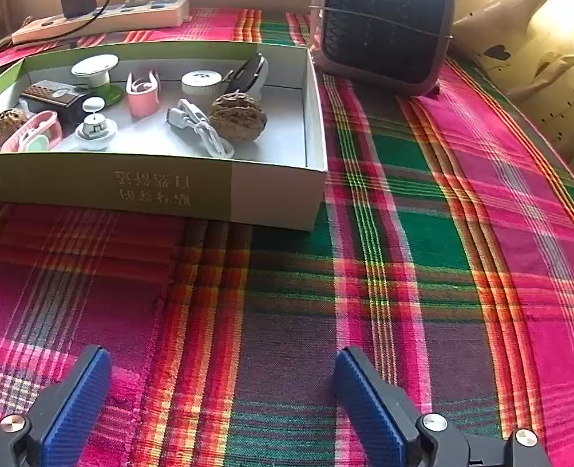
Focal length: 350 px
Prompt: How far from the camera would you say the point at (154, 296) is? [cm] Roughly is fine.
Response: 13

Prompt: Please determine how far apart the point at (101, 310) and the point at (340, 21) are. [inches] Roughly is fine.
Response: 10

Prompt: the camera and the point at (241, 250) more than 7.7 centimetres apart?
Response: Yes

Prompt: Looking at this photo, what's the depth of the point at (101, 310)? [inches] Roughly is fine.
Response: 5

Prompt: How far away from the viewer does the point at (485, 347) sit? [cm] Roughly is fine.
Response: 13

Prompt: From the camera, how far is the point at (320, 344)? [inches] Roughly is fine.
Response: 5

